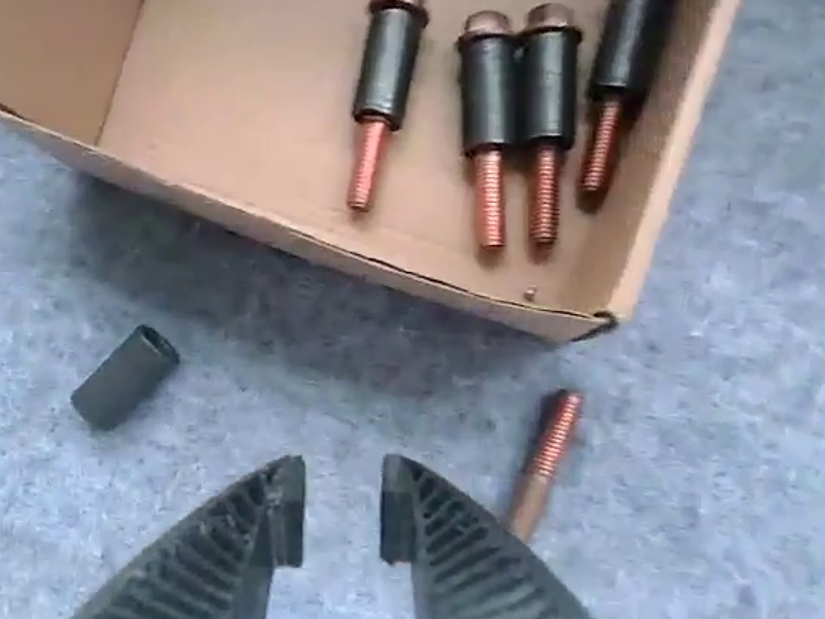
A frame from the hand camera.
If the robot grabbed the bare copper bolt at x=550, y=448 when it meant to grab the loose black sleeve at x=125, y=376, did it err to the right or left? Right.
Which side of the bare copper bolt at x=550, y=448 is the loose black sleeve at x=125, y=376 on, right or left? Left.
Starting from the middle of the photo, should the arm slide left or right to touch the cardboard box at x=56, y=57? Left.
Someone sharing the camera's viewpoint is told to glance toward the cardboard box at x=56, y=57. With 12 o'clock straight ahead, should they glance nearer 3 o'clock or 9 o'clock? 9 o'clock.
